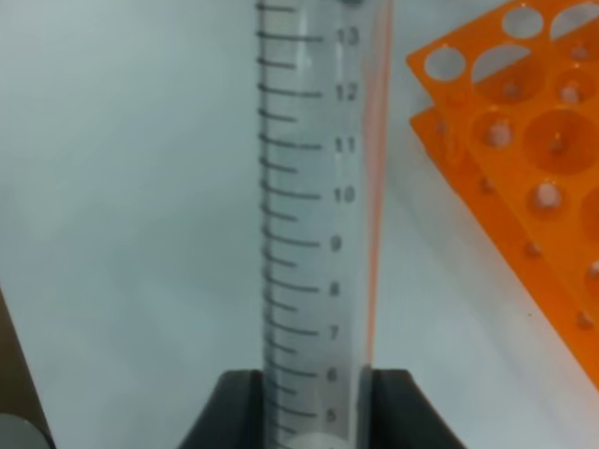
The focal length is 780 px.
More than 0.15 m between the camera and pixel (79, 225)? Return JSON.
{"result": true}
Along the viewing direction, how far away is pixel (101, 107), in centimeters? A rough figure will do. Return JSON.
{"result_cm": 40}
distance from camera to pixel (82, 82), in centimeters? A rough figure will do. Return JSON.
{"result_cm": 41}
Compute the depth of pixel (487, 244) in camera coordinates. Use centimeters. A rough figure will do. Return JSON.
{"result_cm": 34}
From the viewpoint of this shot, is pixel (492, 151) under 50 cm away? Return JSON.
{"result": true}
